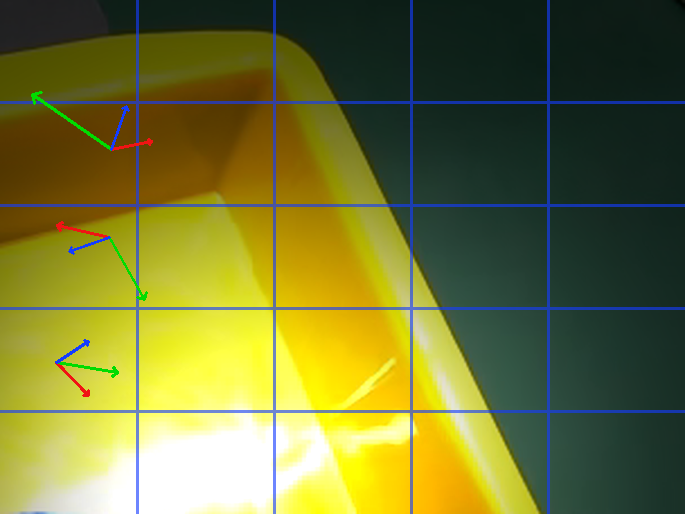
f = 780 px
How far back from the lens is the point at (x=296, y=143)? That's 176 mm.
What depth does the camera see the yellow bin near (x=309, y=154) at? 173 mm, roughly.
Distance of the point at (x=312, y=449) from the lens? 197 mm, roughly.
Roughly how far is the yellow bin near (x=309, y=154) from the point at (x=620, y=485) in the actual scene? I get 130 mm.
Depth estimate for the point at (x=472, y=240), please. It's 245 mm away.
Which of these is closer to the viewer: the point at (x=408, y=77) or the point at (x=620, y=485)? I'd say the point at (x=620, y=485).
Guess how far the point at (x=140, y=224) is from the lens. Around 201 mm.
